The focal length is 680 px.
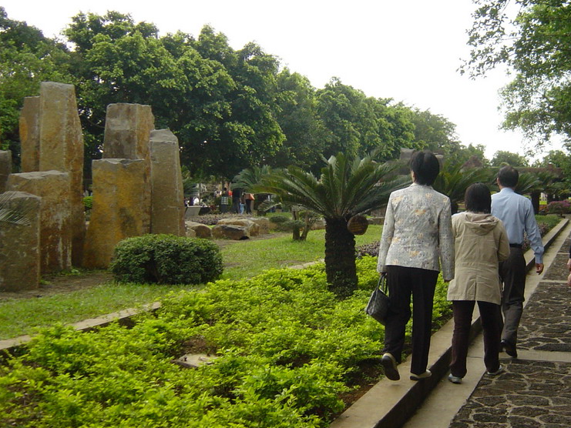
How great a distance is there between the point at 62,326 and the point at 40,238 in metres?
5.80

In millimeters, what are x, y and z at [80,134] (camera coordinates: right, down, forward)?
(-3913, -1527, 13355)

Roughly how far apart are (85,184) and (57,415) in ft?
116

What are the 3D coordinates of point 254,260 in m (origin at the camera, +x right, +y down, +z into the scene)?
(-0.65, 1.00, 14.70)

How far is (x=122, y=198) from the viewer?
12576mm

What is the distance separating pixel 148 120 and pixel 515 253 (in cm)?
941

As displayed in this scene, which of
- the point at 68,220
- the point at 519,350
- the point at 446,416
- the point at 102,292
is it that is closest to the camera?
the point at 446,416

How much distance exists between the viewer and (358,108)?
54028 millimetres

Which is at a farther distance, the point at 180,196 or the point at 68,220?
the point at 180,196

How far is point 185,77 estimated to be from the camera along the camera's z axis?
32.3 m

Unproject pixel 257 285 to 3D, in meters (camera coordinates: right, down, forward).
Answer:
(-0.39, 1.02, 9.69)

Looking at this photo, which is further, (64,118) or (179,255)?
(64,118)

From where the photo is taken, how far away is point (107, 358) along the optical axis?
18.1 feet

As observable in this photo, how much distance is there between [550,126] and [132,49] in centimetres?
2082

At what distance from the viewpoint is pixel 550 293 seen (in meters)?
11.3

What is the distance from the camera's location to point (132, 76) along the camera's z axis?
31.4m

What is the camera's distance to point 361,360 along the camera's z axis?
234 inches

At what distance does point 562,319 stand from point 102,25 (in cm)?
2927

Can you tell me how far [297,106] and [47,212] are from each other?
35564 mm

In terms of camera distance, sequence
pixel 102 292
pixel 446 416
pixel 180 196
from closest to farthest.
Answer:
pixel 446 416, pixel 102 292, pixel 180 196

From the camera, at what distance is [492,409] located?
17.0ft

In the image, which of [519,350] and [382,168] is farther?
[382,168]

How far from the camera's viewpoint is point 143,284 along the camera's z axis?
10698 mm
